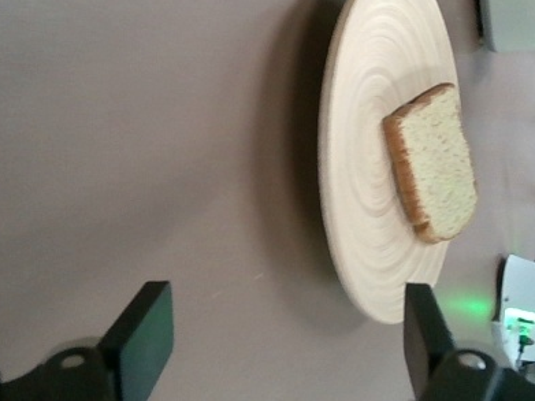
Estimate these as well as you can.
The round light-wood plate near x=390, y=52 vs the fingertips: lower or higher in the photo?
higher
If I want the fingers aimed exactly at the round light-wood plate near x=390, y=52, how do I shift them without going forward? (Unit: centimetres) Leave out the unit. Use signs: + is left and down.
(-7.4, -9.8)
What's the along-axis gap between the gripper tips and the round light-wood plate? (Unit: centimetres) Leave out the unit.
33.2
